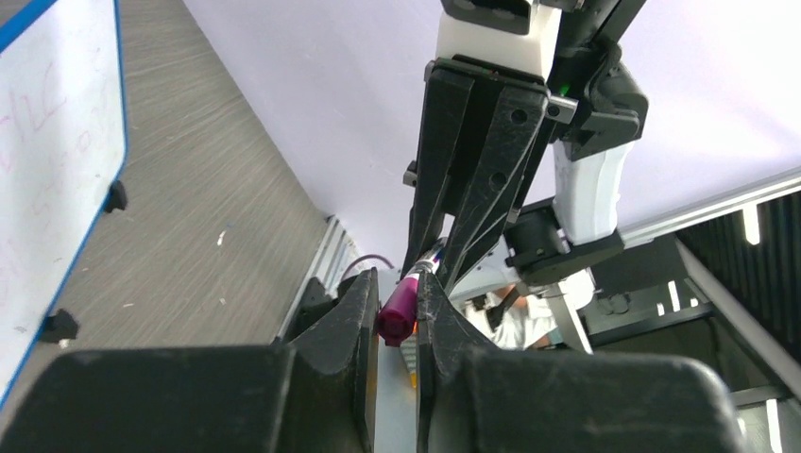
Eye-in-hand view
**Question:** After turning this image 90 degrees to the left, is the whiteboard located at (62,101) in the bottom or top half?
**Answer:** bottom

**Question:** Which way, right or left, is the wrong direction to pan the camera to centre the whiteboard located at (62,101)?
**Answer:** right

